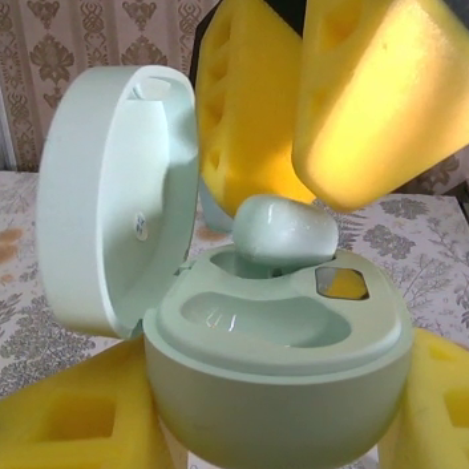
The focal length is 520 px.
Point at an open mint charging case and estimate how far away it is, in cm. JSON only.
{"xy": [275, 379], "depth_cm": 6.0}
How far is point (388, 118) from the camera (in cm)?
8.6
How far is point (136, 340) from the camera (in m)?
0.082
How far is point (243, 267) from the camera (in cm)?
9.5
